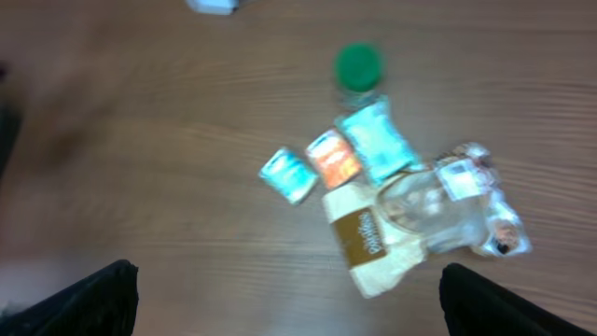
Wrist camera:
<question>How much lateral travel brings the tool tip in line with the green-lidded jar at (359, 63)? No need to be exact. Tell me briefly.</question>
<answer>For the green-lidded jar at (359, 63): 8 cm to the right.</answer>
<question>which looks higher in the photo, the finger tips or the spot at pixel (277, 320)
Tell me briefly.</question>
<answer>In the photo, the finger tips appear higher than the spot at pixel (277, 320).</answer>
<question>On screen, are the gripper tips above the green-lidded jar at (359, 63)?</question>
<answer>No.</answer>
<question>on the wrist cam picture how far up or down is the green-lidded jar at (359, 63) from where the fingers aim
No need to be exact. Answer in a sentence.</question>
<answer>Moving 3 cm up aligns it.</answer>
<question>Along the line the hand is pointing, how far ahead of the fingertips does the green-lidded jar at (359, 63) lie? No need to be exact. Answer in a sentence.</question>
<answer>That'd be 35 cm.</answer>
